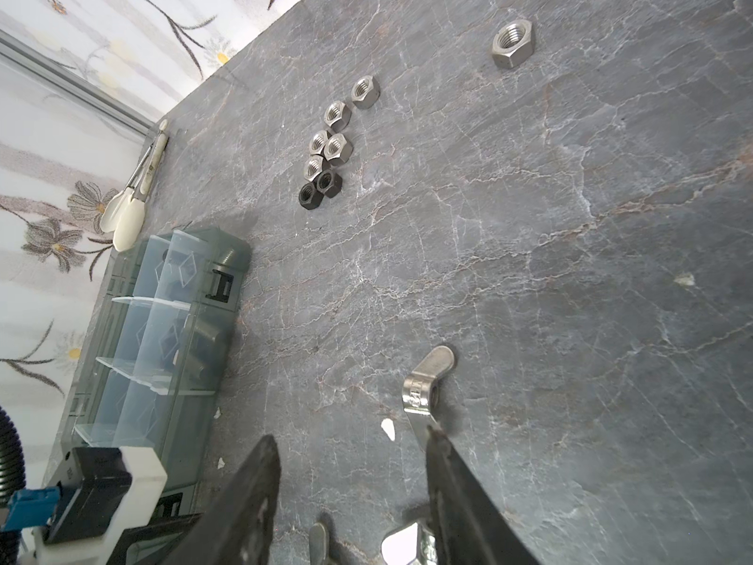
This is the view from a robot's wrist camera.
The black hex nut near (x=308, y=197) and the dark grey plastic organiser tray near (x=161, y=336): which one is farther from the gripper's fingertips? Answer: dark grey plastic organiser tray
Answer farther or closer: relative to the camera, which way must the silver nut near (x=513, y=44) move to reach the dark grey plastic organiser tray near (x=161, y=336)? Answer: farther
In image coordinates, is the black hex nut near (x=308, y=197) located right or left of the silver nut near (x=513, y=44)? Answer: left
